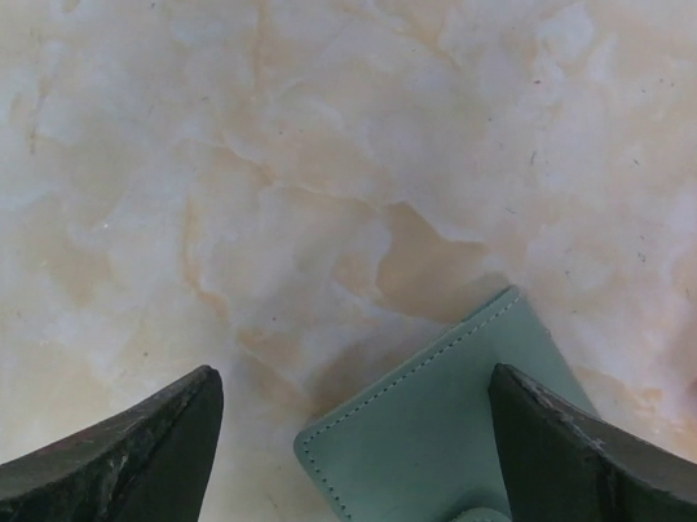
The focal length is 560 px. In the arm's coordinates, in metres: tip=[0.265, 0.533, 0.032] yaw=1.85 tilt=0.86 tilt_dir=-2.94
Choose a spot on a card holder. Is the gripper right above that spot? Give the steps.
Card holder: at (428, 433)
Where the gripper would land: (353, 371)
Offset right in the picture ≈ 0.019 m
Offset up in the picture ≈ -0.016 m
Picture right, in the arm's axes = (cos(yaw), sin(yaw)) = (cos(1.85), sin(1.85)) = (-0.276, 0.961)
Picture up, in the arm's axes = (-sin(yaw), cos(yaw)) = (-0.961, -0.276)
Move = offset right × picture right + offset up × picture up = 0.019 × (-0.276, 0.961) + (-0.016) × (-0.961, -0.276) = (0.010, 0.023) m
Target = tip + move = (0.265, 0.533) + (0.010, 0.023) = (0.275, 0.556) m
Length of the move = √(0.010² + 0.023²) = 0.025 m
Lined up (within 0.02 m)? 0.025 ≥ 0.02, so no
